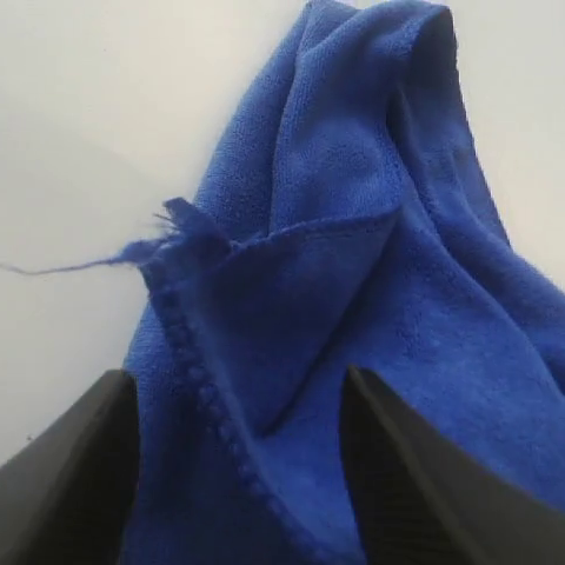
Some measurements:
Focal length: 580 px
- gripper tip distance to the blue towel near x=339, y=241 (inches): 2.9
